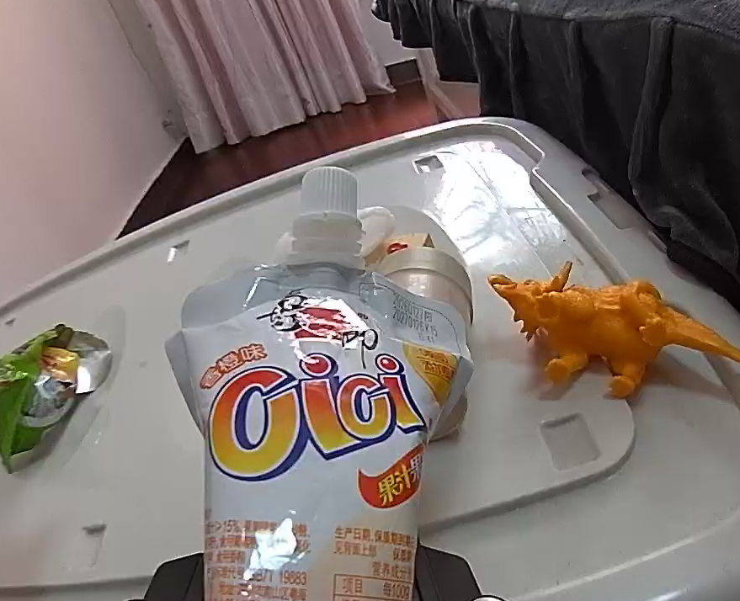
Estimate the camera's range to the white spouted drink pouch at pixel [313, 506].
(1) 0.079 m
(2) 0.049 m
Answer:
(1) 0.079 m
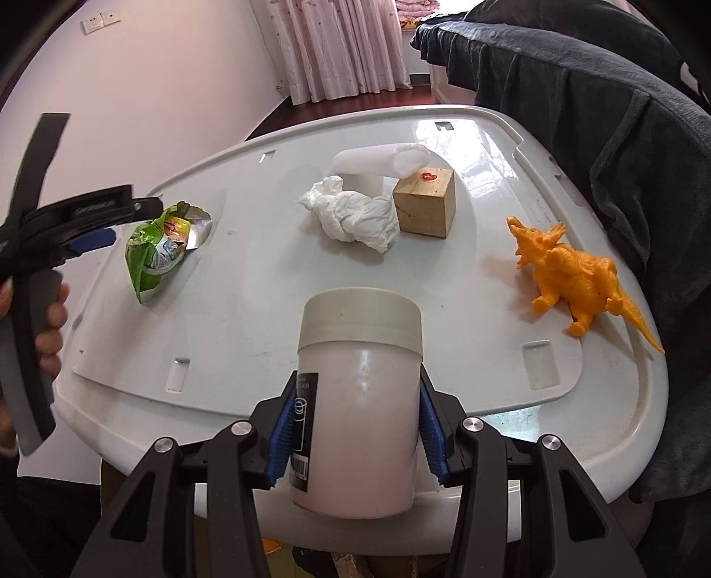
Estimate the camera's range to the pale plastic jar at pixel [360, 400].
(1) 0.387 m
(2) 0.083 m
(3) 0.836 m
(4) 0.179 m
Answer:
(2) 0.083 m
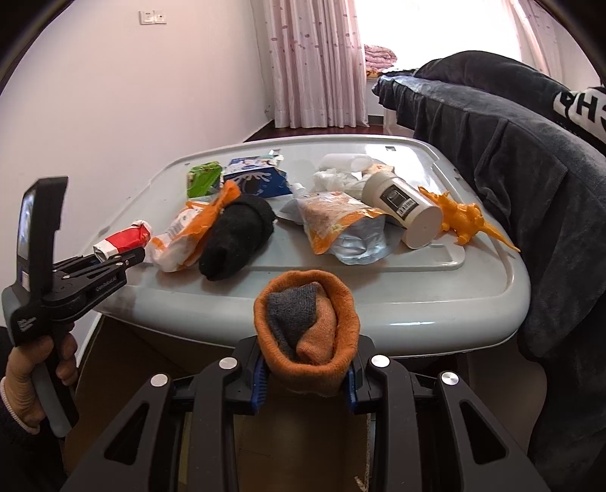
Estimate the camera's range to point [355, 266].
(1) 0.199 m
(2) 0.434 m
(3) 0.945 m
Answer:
(1) 0.199 m
